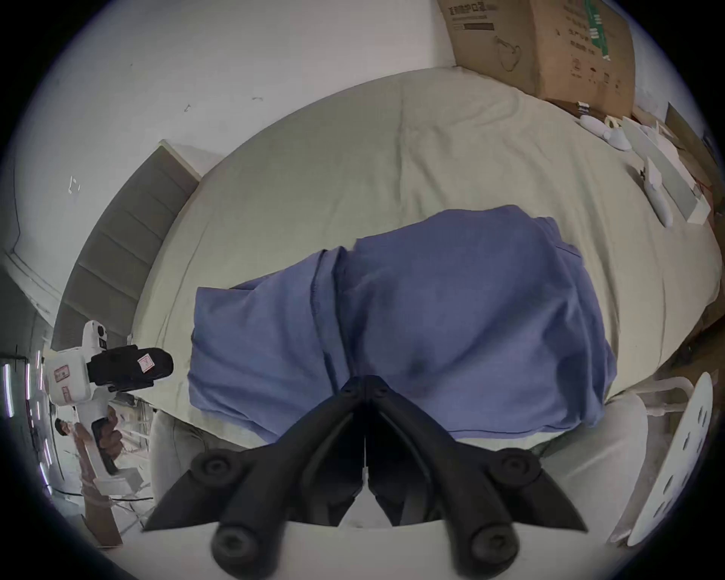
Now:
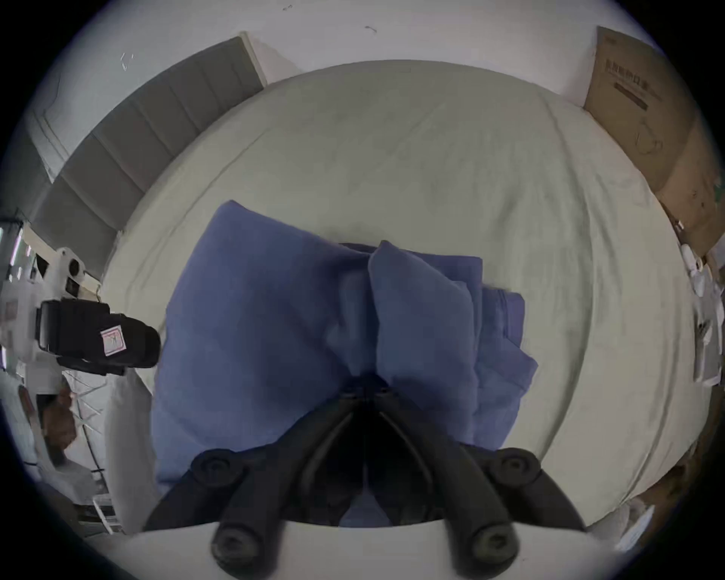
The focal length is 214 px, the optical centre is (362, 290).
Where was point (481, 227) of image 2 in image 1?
[315, 235]
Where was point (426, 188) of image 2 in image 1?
[287, 228]
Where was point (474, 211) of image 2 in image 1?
[312, 227]
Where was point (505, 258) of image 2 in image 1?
[328, 246]
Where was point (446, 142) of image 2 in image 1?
[302, 187]
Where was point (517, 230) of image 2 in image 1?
[338, 223]
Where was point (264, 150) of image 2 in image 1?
[208, 242]
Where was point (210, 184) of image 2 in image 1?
[183, 277]
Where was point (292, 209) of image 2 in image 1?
[228, 274]
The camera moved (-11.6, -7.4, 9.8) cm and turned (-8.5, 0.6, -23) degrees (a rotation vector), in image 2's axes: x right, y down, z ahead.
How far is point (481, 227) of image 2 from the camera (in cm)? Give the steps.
Match in image 1: (315, 235)
Lens distortion: too large to triangulate
Estimated depth ≈ 14.7 cm
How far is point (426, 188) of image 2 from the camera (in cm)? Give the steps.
Match in image 1: (287, 228)
Lens distortion: too large to triangulate
Estimated depth ≈ 17.1 cm
